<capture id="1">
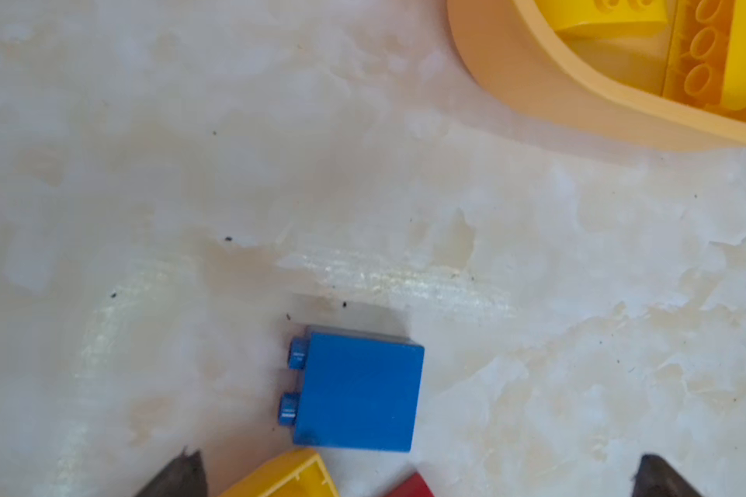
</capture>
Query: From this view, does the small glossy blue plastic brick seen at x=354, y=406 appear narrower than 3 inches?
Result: yes
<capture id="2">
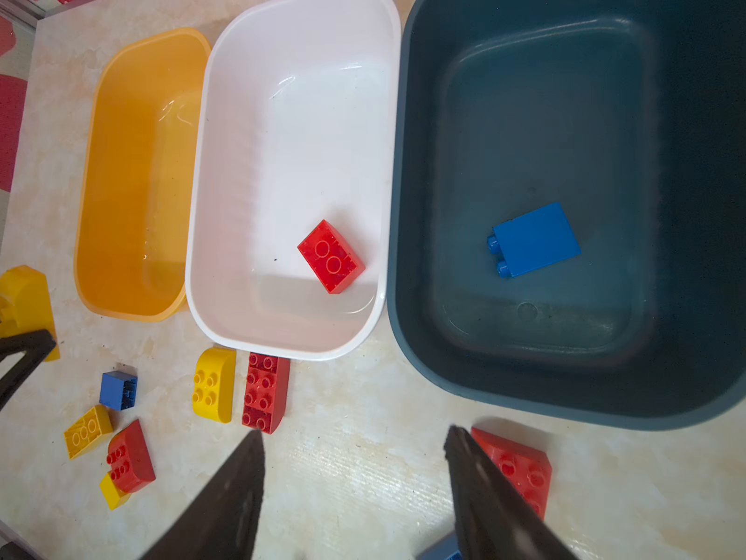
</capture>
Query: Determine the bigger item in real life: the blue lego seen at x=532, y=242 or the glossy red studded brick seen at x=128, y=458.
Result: the glossy red studded brick
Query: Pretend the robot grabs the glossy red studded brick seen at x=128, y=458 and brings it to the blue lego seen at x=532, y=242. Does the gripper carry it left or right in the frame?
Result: right
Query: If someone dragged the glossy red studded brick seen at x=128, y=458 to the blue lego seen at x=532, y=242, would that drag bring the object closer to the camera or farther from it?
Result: closer
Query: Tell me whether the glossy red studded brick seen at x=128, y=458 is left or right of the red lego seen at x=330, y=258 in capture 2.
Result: left
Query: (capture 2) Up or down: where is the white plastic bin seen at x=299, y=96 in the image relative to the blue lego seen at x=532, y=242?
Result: up
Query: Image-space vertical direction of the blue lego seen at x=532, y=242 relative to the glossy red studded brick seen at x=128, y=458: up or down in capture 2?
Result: up
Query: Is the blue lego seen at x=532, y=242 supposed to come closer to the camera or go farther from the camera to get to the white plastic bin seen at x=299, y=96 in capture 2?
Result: farther
